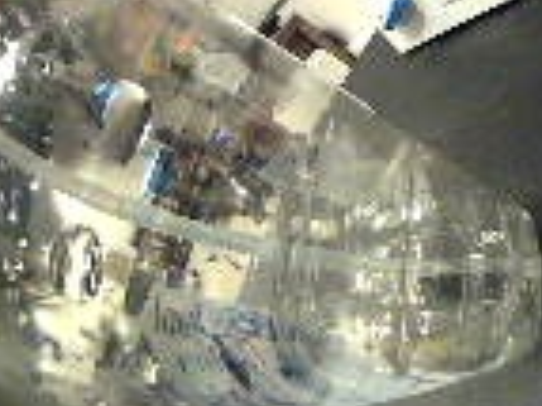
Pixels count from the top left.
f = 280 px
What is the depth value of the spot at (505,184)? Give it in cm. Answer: 13.2 centimeters
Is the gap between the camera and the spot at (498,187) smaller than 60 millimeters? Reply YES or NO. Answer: NO
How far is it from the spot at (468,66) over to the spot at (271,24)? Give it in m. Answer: 1.254 meters
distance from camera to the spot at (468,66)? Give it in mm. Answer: 189 millimeters
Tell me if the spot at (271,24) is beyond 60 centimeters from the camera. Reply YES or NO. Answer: YES
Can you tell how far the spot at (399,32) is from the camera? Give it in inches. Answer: 10.3 inches
